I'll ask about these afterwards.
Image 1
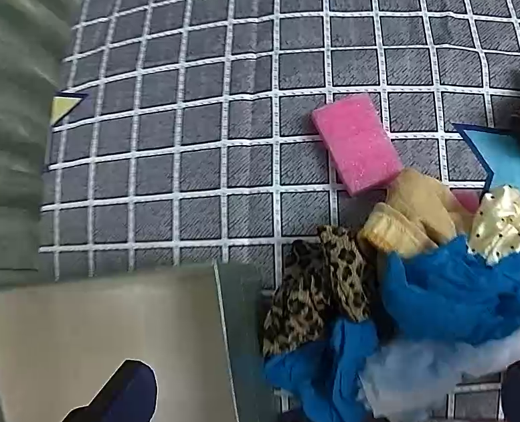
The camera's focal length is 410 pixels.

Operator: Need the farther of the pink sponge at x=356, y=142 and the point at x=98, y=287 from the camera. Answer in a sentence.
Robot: Between the pink sponge at x=356, y=142 and the point at x=98, y=287, the object deeper in the scene is the pink sponge at x=356, y=142.
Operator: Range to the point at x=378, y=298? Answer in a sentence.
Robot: The camera is separated from the point at x=378, y=298 by 24.0 cm.
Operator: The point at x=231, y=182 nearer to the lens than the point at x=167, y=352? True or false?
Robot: false
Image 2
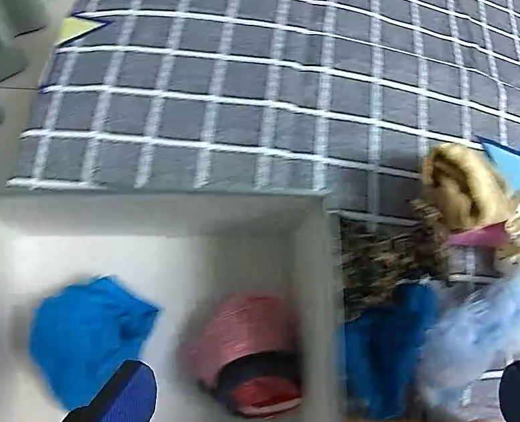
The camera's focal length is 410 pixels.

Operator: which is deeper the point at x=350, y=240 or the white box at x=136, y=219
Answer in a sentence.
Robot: For the point at x=350, y=240 versus the white box at x=136, y=219, the deeper object is the point at x=350, y=240.
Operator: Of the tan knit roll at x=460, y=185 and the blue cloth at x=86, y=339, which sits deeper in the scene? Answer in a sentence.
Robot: Of the tan knit roll at x=460, y=185 and the blue cloth at x=86, y=339, the one sitting further away is the tan knit roll.
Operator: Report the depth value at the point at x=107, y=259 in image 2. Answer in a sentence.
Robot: The camera is separated from the point at x=107, y=259 in image 2 by 26.1 cm.
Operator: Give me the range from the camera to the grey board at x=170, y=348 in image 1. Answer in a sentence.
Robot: The grey board at x=170, y=348 in image 1 sits 23.3 cm from the camera.
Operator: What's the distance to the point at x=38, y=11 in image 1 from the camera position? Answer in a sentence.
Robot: The estimated depth of the point at x=38, y=11 in image 1 from the camera is 36.3 cm.
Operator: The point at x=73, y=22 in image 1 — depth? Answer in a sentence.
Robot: The depth at the point at x=73, y=22 in image 1 is 42.1 cm.
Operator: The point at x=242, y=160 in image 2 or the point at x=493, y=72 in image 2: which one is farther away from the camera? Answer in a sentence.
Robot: Depth comparison of the point at x=242, y=160 in image 2 and the point at x=493, y=72 in image 2: the farther is the point at x=493, y=72 in image 2.
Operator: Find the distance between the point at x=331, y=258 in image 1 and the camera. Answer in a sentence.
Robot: In camera coordinates, the point at x=331, y=258 in image 1 has a depth of 24.5 cm.
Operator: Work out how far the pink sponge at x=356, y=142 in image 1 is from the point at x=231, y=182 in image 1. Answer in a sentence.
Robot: The segment joining the pink sponge at x=356, y=142 in image 1 and the point at x=231, y=182 in image 1 has a length of 10.3 cm.
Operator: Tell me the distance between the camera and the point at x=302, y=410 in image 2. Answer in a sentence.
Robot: The depth at the point at x=302, y=410 in image 2 is 23.0 cm.
